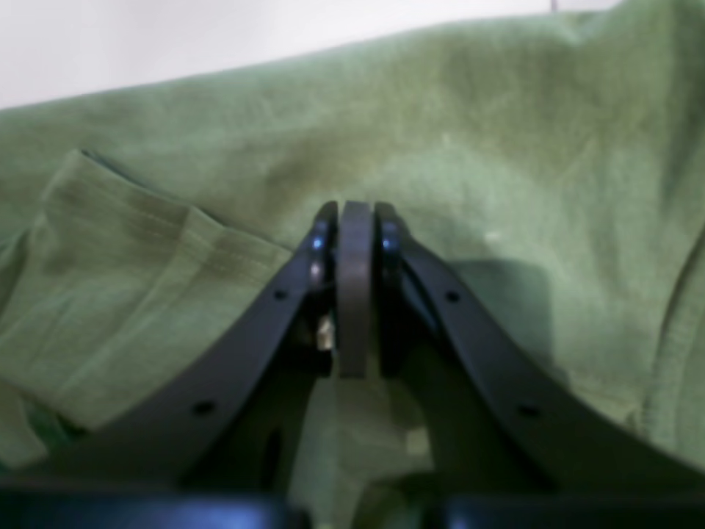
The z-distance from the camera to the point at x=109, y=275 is 14 cm.
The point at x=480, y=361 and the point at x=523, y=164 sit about 8 cm from each other.
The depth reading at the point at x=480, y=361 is 7 cm.
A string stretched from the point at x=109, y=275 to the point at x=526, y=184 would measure 14 cm.
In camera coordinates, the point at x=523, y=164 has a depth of 12 cm.
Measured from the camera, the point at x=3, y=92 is 17 cm away.
